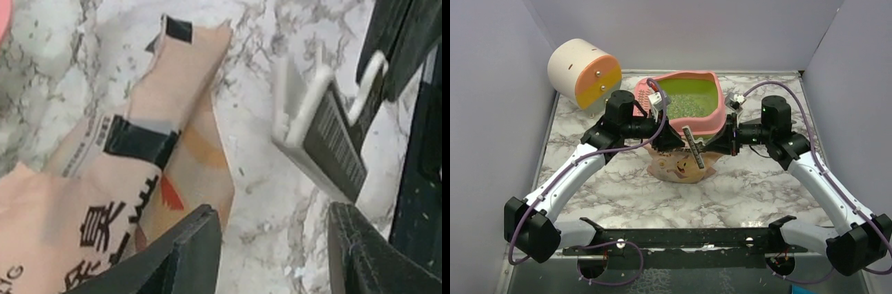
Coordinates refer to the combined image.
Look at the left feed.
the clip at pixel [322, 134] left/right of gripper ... right
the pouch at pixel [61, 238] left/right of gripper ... left
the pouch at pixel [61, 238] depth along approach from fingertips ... 4 centimetres
